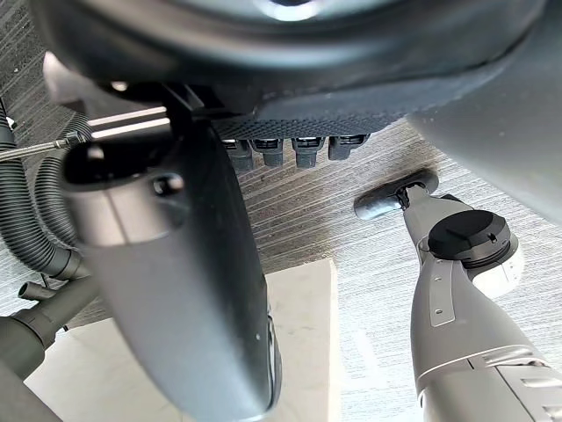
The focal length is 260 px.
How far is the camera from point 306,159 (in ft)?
0.45

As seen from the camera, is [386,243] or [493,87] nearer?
[493,87]

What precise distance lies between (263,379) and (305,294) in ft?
1.92

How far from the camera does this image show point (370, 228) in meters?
0.72

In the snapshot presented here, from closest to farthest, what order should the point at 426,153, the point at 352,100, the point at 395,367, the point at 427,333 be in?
the point at 352,100
the point at 427,333
the point at 426,153
the point at 395,367

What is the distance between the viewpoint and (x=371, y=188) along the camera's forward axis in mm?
676

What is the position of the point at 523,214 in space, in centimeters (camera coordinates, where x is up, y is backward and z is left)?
(-0.4, -64.8, -58.3)

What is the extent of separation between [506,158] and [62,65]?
0.347 feet

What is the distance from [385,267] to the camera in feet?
2.51

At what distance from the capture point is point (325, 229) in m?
0.74

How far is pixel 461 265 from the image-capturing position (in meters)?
0.29

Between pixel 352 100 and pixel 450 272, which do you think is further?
pixel 450 272

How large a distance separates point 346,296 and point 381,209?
323 millimetres

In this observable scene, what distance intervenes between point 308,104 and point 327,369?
1.594 ft

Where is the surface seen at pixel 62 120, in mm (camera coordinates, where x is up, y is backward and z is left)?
(270, -770, 656)

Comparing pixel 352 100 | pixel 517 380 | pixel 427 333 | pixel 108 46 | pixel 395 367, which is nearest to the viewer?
pixel 108 46

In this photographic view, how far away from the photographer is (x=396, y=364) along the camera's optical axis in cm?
91.2

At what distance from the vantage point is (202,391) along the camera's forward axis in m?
0.07

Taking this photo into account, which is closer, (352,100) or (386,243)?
(352,100)

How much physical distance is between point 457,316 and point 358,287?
0.57 metres

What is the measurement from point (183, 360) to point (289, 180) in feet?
2.13

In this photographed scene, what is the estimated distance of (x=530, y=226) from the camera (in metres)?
0.66

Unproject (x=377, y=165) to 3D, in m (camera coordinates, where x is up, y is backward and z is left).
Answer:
(0.118, -0.655, -0.224)
